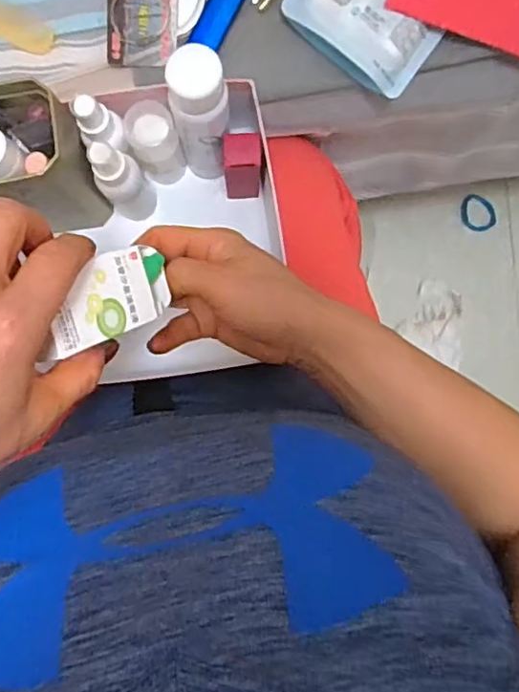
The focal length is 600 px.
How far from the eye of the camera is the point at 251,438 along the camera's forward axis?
0.943ft

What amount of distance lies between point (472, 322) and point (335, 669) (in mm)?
814

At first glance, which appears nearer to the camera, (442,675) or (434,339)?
(442,675)

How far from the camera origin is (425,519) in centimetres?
26.7

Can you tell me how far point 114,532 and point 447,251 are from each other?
2.634ft

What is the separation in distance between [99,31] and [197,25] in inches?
2.99

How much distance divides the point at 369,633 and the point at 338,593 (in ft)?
0.059

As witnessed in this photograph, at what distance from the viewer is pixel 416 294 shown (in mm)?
947

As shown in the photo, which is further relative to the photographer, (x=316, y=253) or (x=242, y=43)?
(x=316, y=253)

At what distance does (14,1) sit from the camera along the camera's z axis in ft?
1.445

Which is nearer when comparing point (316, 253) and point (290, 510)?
point (290, 510)

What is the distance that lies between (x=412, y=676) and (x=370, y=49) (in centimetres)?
38.9

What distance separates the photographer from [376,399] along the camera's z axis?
1.187 feet

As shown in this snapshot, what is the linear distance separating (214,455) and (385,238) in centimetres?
70.9

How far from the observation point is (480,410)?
14.08 inches

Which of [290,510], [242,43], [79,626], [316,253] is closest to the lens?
[79,626]

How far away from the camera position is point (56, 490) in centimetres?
27.5

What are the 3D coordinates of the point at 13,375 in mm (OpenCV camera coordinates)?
(-100, 11, 235)

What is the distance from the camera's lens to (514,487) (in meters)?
0.347

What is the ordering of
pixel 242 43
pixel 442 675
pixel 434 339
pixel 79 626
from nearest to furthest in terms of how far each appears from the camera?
pixel 442 675 < pixel 79 626 < pixel 242 43 < pixel 434 339

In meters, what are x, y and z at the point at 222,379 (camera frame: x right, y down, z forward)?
(-0.029, 0.022, 0.420)

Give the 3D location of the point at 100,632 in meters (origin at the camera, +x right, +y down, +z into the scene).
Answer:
(-0.059, 0.103, 0.221)

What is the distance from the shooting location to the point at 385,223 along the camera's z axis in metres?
0.917
